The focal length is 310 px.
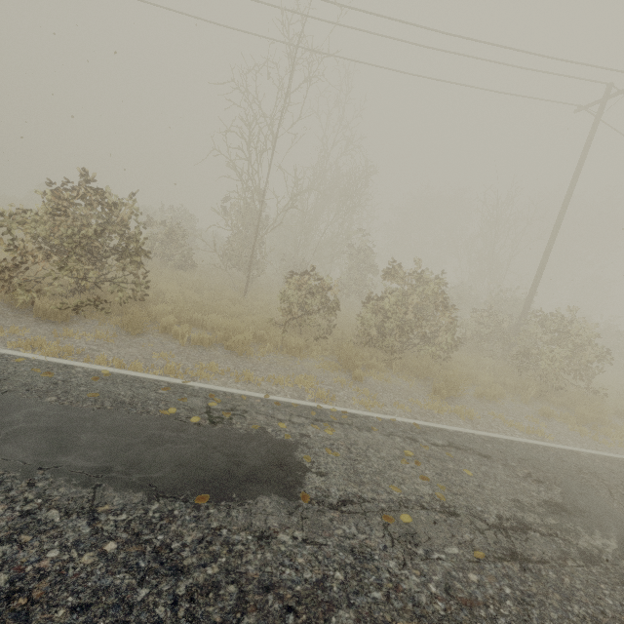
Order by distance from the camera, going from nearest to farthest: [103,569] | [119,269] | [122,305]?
[103,569], [119,269], [122,305]

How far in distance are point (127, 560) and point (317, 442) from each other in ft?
8.80

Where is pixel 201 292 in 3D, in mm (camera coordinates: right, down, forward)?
(-4700, -849, 13250)

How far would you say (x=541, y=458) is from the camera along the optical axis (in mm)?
5941

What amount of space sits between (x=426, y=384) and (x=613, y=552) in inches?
207

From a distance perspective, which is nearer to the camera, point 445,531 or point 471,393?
point 445,531

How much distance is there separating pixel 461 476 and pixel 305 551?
2.94m

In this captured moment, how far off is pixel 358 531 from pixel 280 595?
1.06m

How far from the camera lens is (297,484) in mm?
3686

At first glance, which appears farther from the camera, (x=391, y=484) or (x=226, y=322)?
(x=226, y=322)

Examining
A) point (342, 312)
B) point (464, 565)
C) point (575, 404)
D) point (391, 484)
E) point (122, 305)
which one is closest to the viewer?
point (464, 565)

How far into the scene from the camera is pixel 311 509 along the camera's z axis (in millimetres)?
3371

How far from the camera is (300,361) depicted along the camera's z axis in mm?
8375

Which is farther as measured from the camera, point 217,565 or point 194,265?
point 194,265

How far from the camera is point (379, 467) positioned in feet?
14.4

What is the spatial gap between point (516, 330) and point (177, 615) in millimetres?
16394

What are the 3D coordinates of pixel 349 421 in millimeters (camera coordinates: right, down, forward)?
(667, 1949, 5543)

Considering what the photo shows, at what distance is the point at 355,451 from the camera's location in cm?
464

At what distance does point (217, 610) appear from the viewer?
2.27 m

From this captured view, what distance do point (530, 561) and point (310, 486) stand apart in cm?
252

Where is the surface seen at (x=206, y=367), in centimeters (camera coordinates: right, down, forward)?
(-221, 115, 652)
